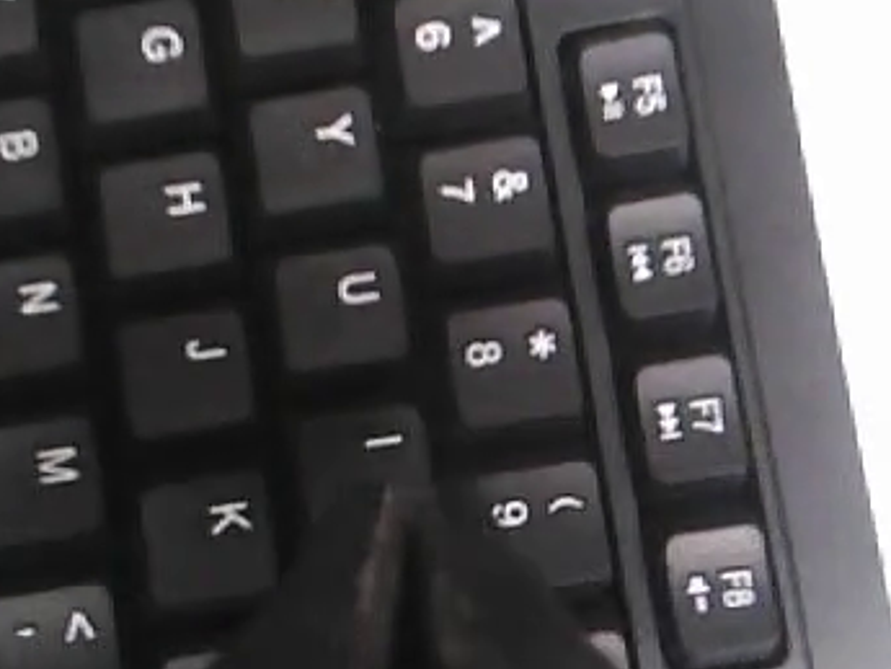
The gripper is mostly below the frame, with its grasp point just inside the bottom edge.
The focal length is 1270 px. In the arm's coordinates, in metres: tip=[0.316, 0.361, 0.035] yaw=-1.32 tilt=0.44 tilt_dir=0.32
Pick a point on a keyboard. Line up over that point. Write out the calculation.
Keyboard: at (169, 130)
Spot straight below the gripper: (409, 604)
Offset right in the picture: about -0.030 m
Offset up in the picture: about 0.054 m
Picture right, in the arm's axes = (cos(yaw), sin(yaw)) = (cos(-1.32), sin(-1.32)) = (0.248, -0.969)
Picture up, in the arm's axes = (-sin(yaw), cos(yaw)) = (0.969, 0.248)
Move = offset right * picture right + offset up * picture up = -0.030 * (0.248, -0.969) + 0.054 * (0.969, 0.248) = (0.045, 0.042) m
Goal = tip + move = (0.316, 0.361) + (0.045, 0.042) = (0.361, 0.403) m
Length of the move = sqrt(0.045^2 + 0.042^2) = 0.062 m
Lined up before moving (within 0.02 m)? 0.062 >= 0.02, so no
